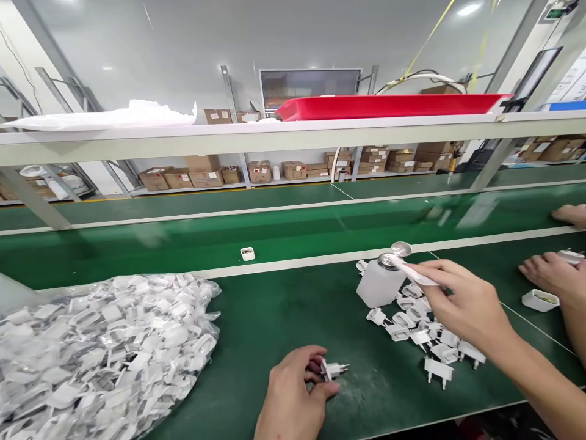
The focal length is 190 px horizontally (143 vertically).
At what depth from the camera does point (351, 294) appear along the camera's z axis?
44.9 cm

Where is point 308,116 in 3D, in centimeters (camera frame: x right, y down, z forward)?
(2.8, -25.1, 34.8)

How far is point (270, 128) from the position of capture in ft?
1.125

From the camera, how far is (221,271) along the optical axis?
473 mm

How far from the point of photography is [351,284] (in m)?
0.476

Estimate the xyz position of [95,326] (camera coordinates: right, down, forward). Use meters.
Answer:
(-0.364, 0.259, 0.341)

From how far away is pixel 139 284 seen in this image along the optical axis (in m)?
0.395

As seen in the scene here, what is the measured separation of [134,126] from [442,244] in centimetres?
77.4

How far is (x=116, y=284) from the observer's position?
0.392 meters

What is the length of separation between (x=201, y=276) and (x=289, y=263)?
0.223 metres

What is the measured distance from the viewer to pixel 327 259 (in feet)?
1.677

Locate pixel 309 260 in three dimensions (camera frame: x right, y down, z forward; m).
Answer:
(0.041, 0.141, 0.503)

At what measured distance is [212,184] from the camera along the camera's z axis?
3.077 metres

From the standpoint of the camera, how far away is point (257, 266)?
0.480m
